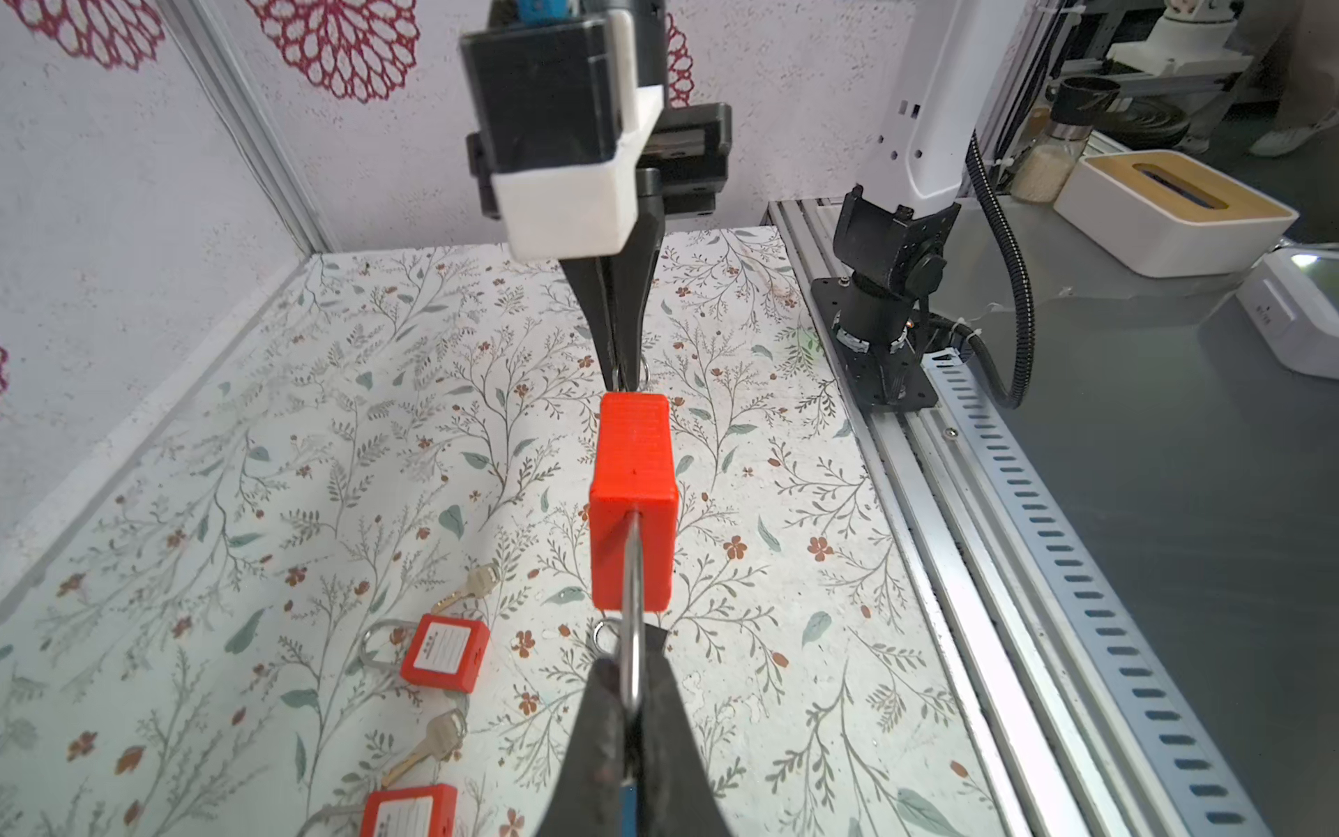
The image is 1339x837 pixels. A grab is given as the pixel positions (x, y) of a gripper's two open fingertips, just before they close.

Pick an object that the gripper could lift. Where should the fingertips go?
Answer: [[424, 612], [480, 701]]

